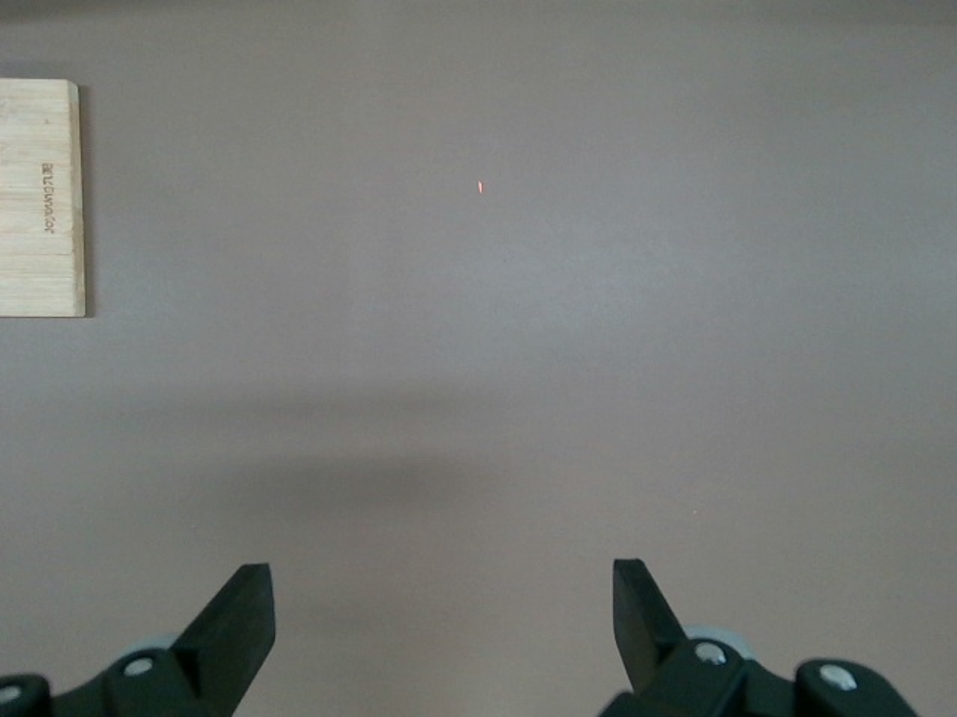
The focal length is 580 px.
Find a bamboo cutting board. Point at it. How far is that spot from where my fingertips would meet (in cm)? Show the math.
Where the fingertips would meet: at (444, 571), depth: about 16.4 cm
Bamboo cutting board: at (41, 193), depth: about 58.5 cm
Ahead = object depth - fingertip depth = 58.5 - 16.4 = 42.1 cm
Right of the fingertips: about -44.0 cm
Down from the fingertips: about -23.1 cm
Total distance = sqrt(ahead^2 + right^2 + down^2) = sqrt(42.1^2 + (-44.0)^2 + (-23.1)^2) = 65.1 cm
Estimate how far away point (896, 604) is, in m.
0.632
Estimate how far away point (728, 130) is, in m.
0.594
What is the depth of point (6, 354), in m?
0.614
